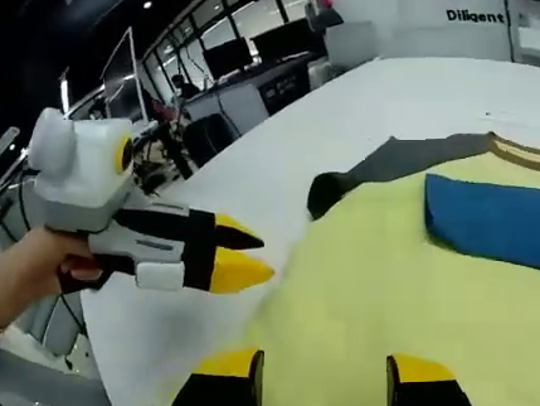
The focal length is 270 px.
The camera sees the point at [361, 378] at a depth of 12.3 cm.
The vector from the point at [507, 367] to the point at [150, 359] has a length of 28.4 cm.
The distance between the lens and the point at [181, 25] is 430.6 cm.
